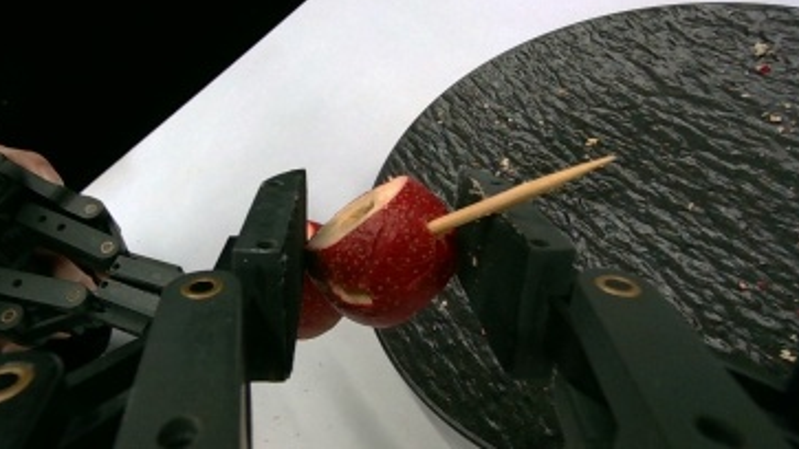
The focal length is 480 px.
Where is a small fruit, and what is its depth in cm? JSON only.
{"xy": [381, 265], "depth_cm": 8.5}
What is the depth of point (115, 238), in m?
0.19
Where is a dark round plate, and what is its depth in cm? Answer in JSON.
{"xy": [670, 86], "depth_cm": 20.3}
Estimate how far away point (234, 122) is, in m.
0.44
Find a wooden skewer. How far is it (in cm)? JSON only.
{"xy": [518, 194], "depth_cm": 8.3}
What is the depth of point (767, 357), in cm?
13.4
